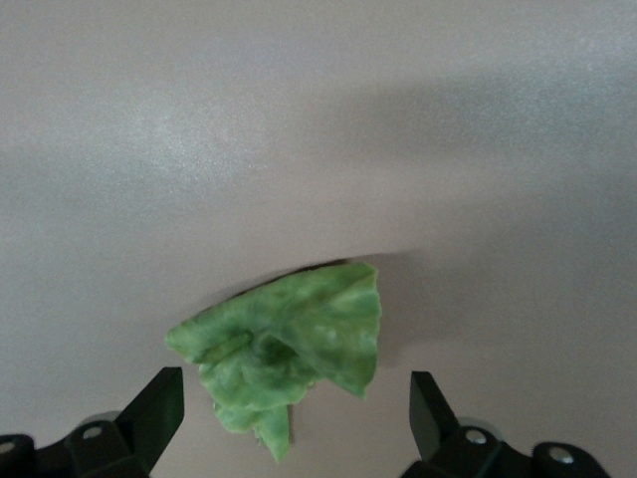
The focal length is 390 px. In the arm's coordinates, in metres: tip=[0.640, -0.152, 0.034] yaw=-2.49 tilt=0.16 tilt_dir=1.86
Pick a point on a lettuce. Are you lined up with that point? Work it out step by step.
Lettuce: at (284, 351)
Spot straight below the gripper: (303, 358)
Gap right in the image ~ -0.009 m
Gap up in the image ~ 0.006 m
Image right, in the arm's axes = (cos(yaw), sin(yaw)) = (cos(-2.49), sin(-2.49)) = (-0.795, -0.606)
Image up, in the arm's axes = (-sin(yaw), cos(yaw)) = (0.606, -0.795)
Move = gap right * image right + gap up * image up = -0.009 * (-0.795, -0.606) + 0.006 * (0.606, -0.795) = (0.011, 0.001) m
Target = tip + move = (0.640, -0.152) + (0.011, 0.001) = (0.651, -0.151) m
Distance to move = sqrt(0.011**2 + 0.001**2) = 0.011 m
Lined up (within 0.02 m)? 0.011 < 0.02, so yes
